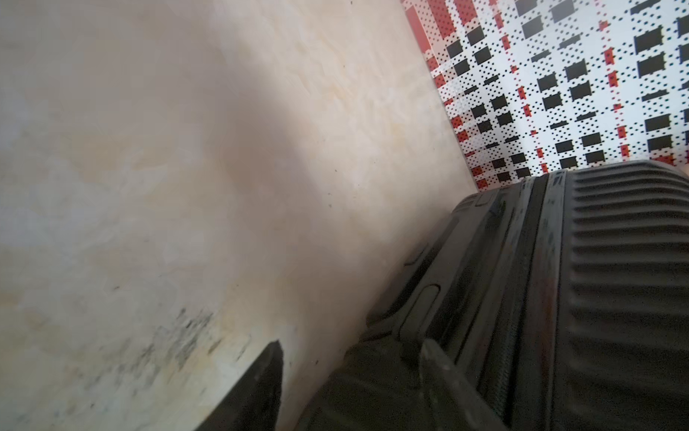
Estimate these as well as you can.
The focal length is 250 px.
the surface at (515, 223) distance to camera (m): 0.230
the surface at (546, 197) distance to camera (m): 0.244
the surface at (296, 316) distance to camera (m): 0.172
